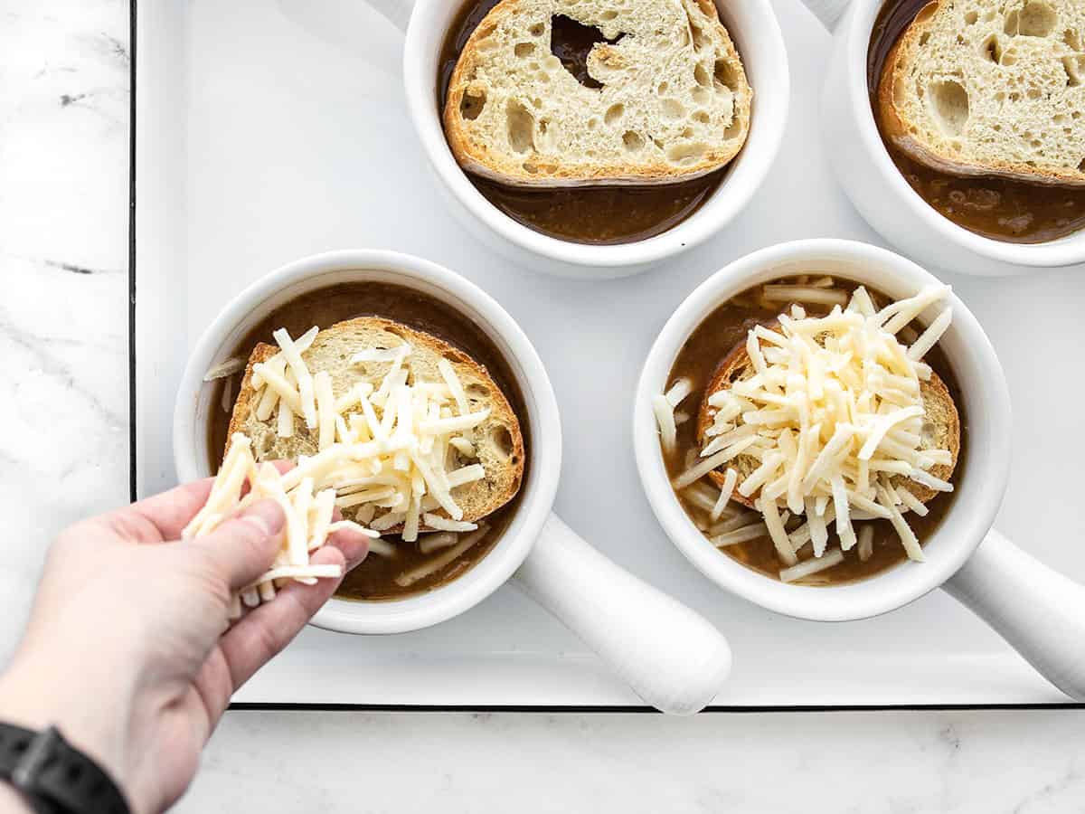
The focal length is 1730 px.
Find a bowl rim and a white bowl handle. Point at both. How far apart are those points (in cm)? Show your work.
Bowl rim: pixel (527, 382), depth: about 56.6 cm
White bowl handle: pixel (628, 623), depth: about 56.0 cm
Difference in the image plane: about 8.5 cm
Depth difference = 56.6 - 56.0 = 0.6 cm
Total distance = sqrt(difference in the image plane^2 + depth difference^2) = sqrt(8.5^2 + 0.6^2) = 8.5 cm
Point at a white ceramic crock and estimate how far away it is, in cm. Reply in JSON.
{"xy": [530, 537], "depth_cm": 55.7}
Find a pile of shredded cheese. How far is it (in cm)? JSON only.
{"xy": [820, 428], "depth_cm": 54.1}
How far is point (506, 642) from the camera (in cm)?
60.7
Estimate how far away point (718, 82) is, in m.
0.60
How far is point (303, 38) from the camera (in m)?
0.61
